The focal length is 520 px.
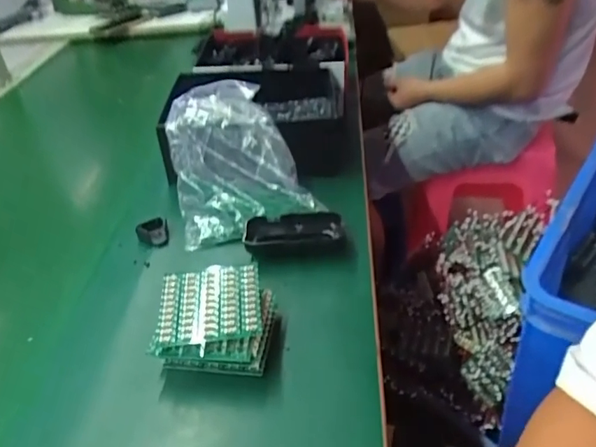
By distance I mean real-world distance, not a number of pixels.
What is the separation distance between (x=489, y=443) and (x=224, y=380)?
0.539 metres

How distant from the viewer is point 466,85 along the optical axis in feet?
4.470

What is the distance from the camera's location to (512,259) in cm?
85.8

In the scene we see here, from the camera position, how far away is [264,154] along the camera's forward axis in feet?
2.097

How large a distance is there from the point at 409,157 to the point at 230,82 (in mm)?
613

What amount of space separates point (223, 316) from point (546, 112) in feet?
3.580

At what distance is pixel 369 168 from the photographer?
3.624 ft

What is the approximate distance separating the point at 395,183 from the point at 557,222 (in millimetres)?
559

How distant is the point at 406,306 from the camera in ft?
3.027

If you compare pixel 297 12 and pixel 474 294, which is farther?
pixel 297 12

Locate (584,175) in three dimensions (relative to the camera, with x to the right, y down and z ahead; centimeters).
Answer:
(40.7, -6.8, 73.9)

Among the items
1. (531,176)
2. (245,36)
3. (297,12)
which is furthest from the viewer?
(531,176)

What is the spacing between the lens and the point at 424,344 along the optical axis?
87.5 centimetres

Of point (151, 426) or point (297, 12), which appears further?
point (297, 12)

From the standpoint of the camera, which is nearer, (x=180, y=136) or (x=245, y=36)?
(x=180, y=136)

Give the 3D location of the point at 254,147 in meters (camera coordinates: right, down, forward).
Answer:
(-0.053, -0.093, 0.644)

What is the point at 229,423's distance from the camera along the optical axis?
414 millimetres

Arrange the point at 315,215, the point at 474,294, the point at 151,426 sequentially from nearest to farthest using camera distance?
the point at 151,426 < the point at 315,215 < the point at 474,294

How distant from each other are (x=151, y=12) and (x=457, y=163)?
0.861 m

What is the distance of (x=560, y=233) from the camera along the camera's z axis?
2.124 ft

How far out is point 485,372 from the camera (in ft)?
2.621

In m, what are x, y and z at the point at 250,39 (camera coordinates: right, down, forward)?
(-0.090, -0.349, 0.989)

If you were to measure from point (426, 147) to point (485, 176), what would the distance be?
26.3cm
